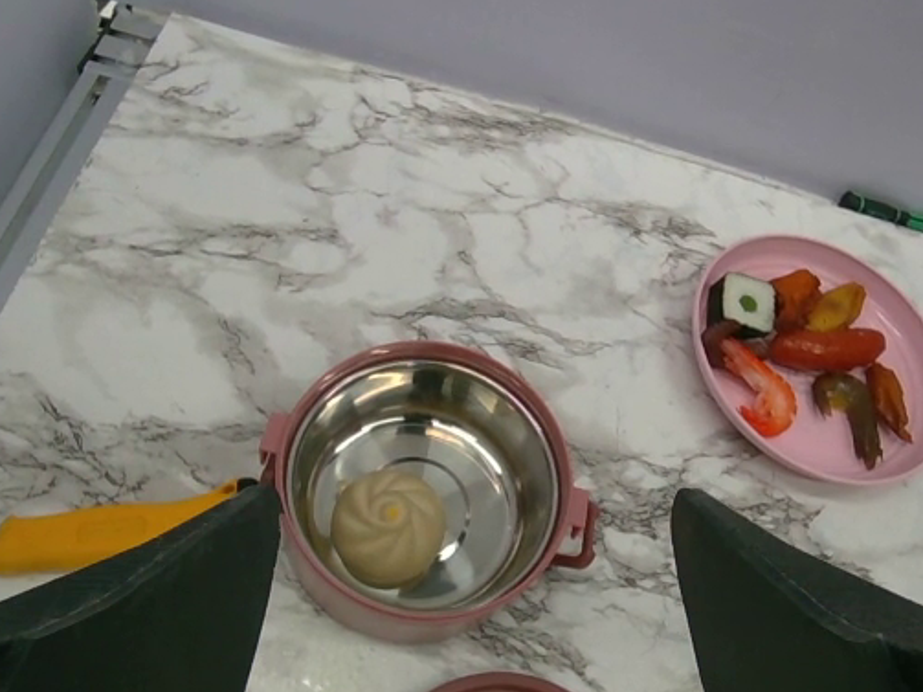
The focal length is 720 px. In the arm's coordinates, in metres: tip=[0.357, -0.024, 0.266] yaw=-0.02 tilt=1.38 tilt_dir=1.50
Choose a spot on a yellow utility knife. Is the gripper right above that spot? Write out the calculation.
Yellow utility knife: pixel (66, 542)
Where the gripper would land: (377, 683)
Gap right in the image ≈ -0.155 m
Gap up in the image ≈ 0.056 m
Image right, in the arm's axes = (cos(yaw), sin(yaw)) = (cos(-0.02), sin(-0.02)) = (1.000, -0.020)
Image up, in the arm's axes = (-sin(yaw), cos(yaw)) = (0.020, 1.000)
Move = gap right × image right + gap up × image up = -0.155 × (1.000, -0.020) + 0.056 × (0.020, 1.000) = (-0.154, 0.059) m
Goal = tip + move = (0.357, -0.024) + (-0.154, 0.059) = (0.203, 0.035) m
Distance to move = √((-0.154)² + 0.059²) = 0.165 m
Lined up (within 0.02 m)? 0.165 ≥ 0.02, so no
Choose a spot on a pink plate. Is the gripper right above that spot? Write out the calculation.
Pink plate: pixel (817, 446)
Where the gripper would land: (377, 683)
Gap right in the image ≈ 0.282 m
Gap up in the image ≈ 0.159 m
Image right, in the arm's axes = (cos(yaw), sin(yaw)) = (cos(-0.02), sin(-0.02)) = (1.000, -0.020)
Image up, in the arm's axes = (-sin(yaw), cos(yaw)) = (0.020, 1.000)
Move = gap right × image right + gap up × image up = 0.282 × (1.000, -0.020) + 0.159 × (0.020, 1.000) = (0.285, 0.153) m
Goal = tip + move = (0.357, -0.024) + (0.285, 0.153) = (0.642, 0.129) m
Distance to move = √(0.285² + 0.153²) = 0.323 m
Lined up (within 0.02 m)? 0.323 ≥ 0.02, so no
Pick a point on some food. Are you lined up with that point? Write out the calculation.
Food: pixel (388, 514)
Where the gripper would land: (377, 683)
Gap right in the image ≈ -0.004 m
Gap up in the image ≈ 0.073 m
Image right, in the arm's axes = (cos(yaw), sin(yaw)) = (cos(-0.02), sin(-0.02)) = (1.000, -0.020)
Image up, in the arm's axes = (-sin(yaw), cos(yaw)) = (0.020, 1.000)
Move = gap right × image right + gap up × image up = -0.004 × (1.000, -0.020) + 0.073 × (0.020, 1.000) = (-0.003, 0.073) m
Goal = tip + move = (0.357, -0.024) + (-0.003, 0.073) = (0.354, 0.049) m
Distance to move = √((-0.003)² + 0.073²) = 0.073 m
Lined up (within 0.02 m)? 0.073 ≥ 0.02, so no
